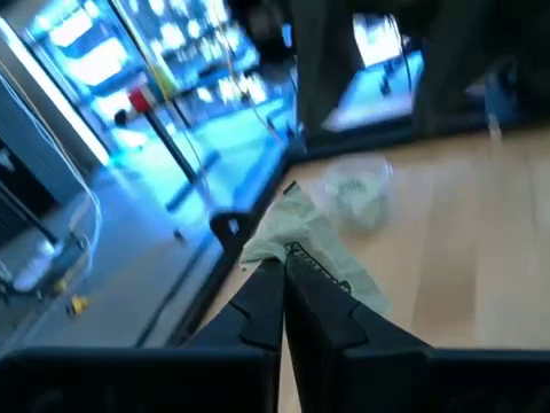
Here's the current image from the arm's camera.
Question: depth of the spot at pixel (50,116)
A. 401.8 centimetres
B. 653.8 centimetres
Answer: A. 401.8 centimetres

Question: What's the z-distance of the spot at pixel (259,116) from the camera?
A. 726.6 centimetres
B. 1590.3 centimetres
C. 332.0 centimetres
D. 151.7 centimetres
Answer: C. 332.0 centimetres

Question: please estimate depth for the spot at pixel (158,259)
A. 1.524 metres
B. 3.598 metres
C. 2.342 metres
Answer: C. 2.342 metres

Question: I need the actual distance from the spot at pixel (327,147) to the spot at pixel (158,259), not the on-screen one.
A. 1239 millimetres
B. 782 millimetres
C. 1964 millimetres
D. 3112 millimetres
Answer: C. 1964 millimetres

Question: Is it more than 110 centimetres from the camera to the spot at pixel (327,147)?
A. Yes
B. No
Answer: B. No

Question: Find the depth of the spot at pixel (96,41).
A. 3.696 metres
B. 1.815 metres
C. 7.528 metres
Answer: A. 3.696 metres

